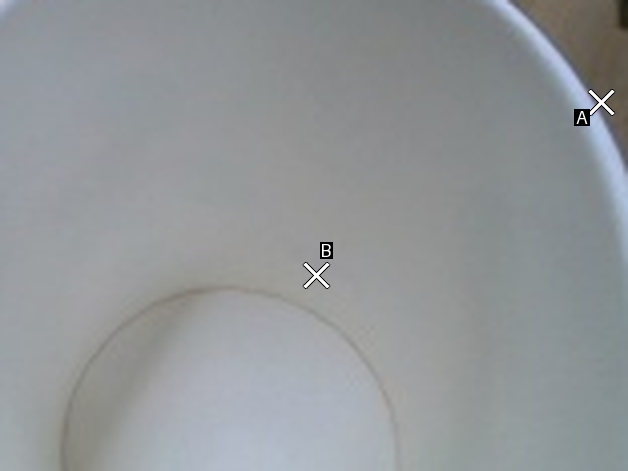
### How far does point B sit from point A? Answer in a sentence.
The distance from point A to point B is 271 mm.

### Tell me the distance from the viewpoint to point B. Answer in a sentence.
In this image, the depth of point B is roughly 124 mm.

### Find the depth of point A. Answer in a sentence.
Along the camera's viewing axis, point A is 365 mm out.

